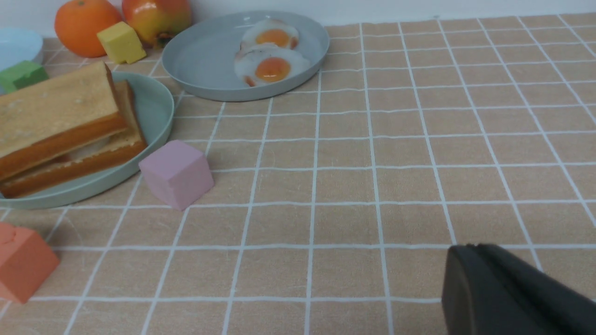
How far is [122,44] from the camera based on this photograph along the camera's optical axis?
0.486m

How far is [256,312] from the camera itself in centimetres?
25.5

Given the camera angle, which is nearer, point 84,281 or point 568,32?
point 84,281

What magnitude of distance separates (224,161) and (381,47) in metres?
0.246

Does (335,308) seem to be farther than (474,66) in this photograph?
No

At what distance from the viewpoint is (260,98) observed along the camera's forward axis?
425mm

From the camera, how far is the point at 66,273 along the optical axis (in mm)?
286

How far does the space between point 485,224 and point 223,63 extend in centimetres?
33.1

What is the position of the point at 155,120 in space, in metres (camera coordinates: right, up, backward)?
(-0.144, 0.052, -0.403)

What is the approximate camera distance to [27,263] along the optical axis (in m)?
0.267

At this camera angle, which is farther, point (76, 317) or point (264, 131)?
point (264, 131)

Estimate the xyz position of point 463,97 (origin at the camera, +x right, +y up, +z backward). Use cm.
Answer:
(15.0, 7.4, -40.5)

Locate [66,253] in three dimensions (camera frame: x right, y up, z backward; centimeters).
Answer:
(-16.9, -5.5, -29.9)

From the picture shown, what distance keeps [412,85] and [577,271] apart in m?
0.233

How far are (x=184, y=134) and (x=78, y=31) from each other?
0.224 meters

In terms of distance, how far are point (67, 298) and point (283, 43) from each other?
1.151ft

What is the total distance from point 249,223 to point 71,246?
127mm

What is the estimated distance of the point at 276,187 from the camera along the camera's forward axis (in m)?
0.332

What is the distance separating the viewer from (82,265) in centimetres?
29.0

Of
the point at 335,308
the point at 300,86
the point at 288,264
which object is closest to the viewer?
the point at 335,308

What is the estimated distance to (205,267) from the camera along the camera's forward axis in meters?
0.282

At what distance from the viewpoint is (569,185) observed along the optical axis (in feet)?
1.028

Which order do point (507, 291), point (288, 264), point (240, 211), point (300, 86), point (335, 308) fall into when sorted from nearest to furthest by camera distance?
point (507, 291)
point (335, 308)
point (288, 264)
point (240, 211)
point (300, 86)
